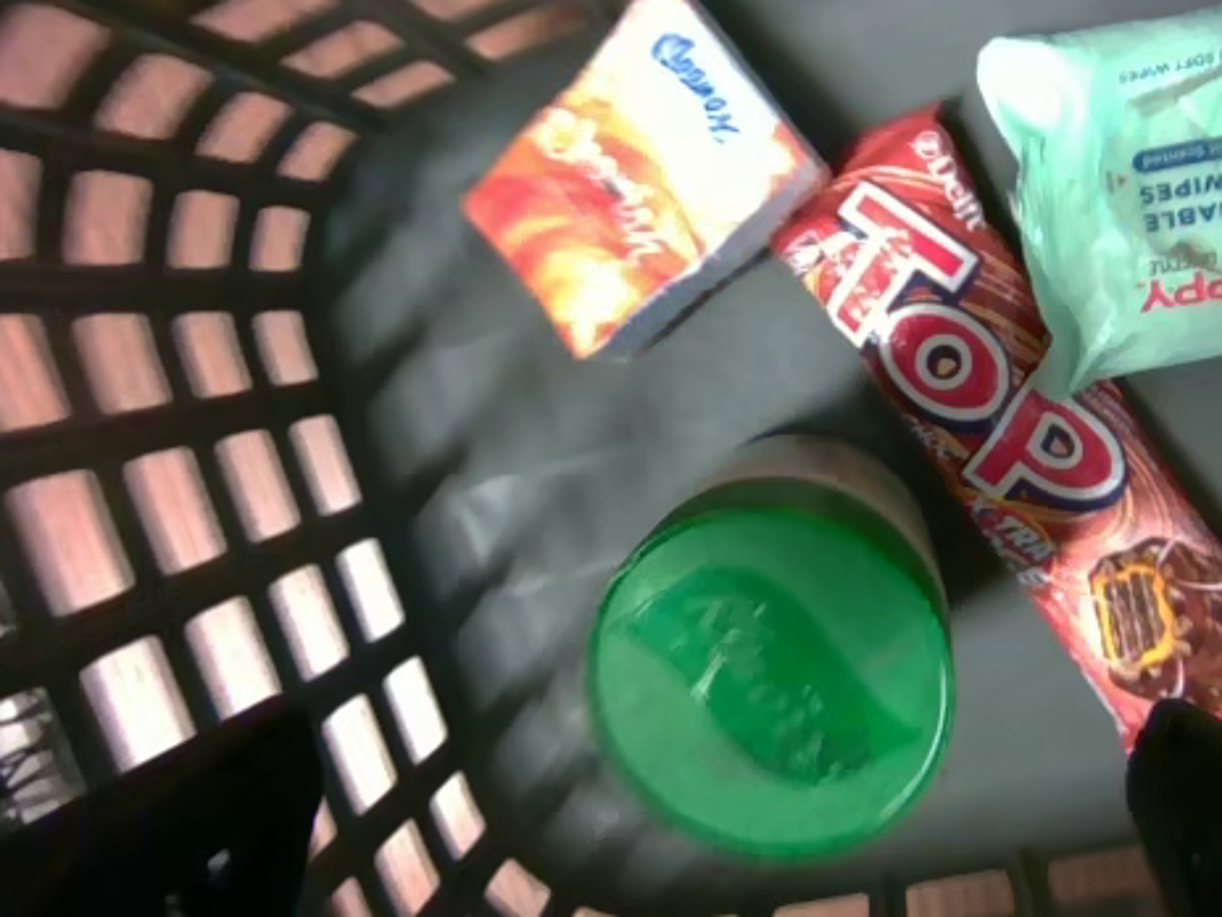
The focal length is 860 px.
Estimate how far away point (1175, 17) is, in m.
0.190
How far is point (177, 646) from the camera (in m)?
0.172
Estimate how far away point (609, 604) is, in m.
0.152
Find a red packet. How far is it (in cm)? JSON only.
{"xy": [1065, 486], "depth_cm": 19.5}
